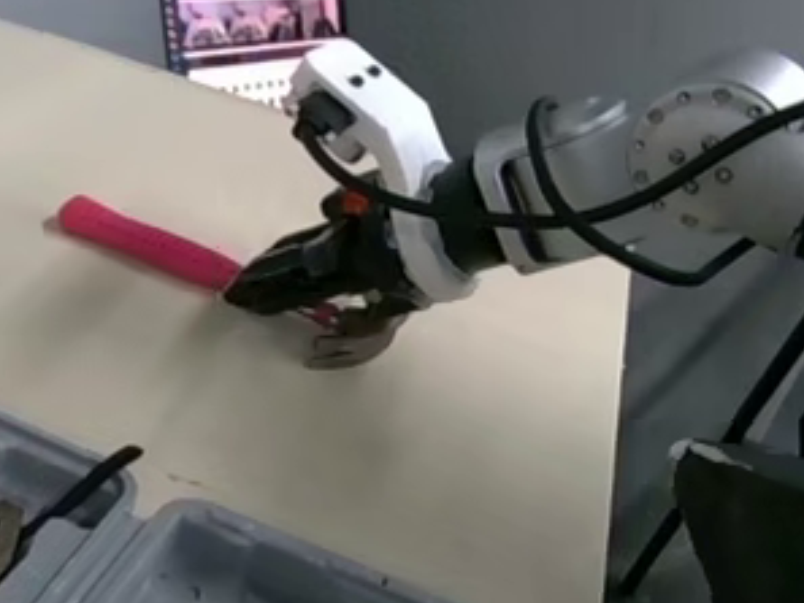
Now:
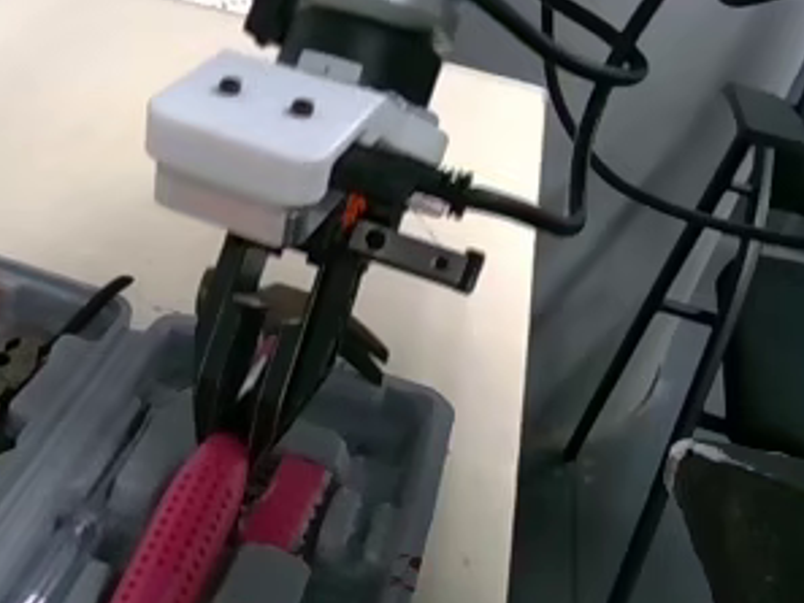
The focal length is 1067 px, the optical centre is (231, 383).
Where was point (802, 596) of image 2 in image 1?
on the gripper
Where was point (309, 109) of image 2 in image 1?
moved
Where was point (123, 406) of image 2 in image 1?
out of view
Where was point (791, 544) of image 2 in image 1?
on the gripper
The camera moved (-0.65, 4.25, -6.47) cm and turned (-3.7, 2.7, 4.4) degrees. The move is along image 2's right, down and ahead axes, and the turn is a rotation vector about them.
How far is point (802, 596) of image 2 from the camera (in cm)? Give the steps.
Same point in image 1: it moves with the camera, so can't triangulate
Estimated depth ≈ 8.2 cm
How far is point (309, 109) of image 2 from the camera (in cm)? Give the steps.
Same point in image 1: it moved, so can't triangulate
Estimated depth ≈ 25.6 cm
